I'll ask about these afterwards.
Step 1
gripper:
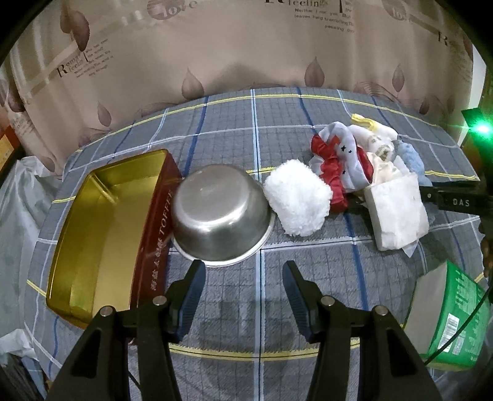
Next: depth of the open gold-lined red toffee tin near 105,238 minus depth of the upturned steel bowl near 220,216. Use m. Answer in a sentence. It's 0.049 m farther away.
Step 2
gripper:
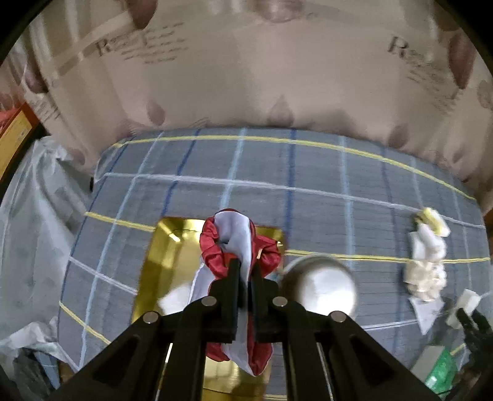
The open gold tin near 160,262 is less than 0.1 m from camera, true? no
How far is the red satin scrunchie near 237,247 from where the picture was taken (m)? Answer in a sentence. The red satin scrunchie near 237,247 sits about 0.115 m away.
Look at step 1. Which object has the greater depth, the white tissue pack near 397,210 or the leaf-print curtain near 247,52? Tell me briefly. The leaf-print curtain, I'd say.
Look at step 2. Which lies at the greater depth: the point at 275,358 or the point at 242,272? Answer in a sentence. The more distant is the point at 275,358.
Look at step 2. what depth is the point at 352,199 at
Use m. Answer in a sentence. I'd say 0.294 m.
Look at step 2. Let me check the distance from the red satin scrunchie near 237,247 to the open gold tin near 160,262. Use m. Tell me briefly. Roughly 0.188 m in a straight line.
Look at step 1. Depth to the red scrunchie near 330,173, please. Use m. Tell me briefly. Roughly 0.181 m.
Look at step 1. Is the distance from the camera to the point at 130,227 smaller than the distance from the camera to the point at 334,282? no
